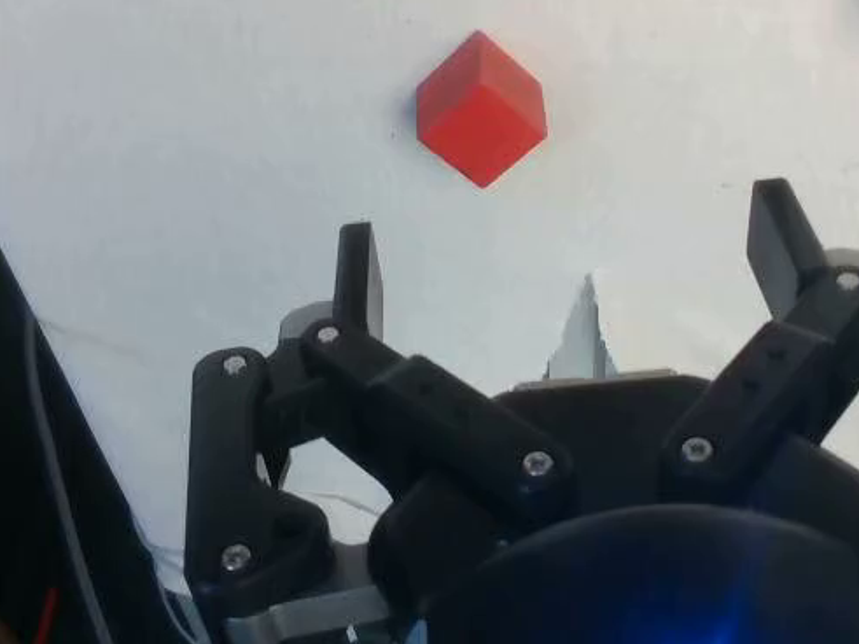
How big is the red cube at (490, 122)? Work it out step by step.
Real size ≈ 6.7 cm
Endpoints: (436, 68), (523, 155)
Apparent size = √((523 - 436)² + (155 - 68)²) = 123 px
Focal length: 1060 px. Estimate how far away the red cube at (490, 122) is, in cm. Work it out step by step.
Distance = focal length · real size / apparent size = 1060 · 6.7 / 123 = 57.7 cm
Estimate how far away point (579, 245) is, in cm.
67.4
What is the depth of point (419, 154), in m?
0.62
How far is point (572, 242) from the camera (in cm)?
67.1
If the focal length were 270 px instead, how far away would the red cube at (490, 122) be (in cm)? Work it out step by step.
Distance = focal length · real size / apparent size = 270 · 6.7 / 123 = 14.7 cm
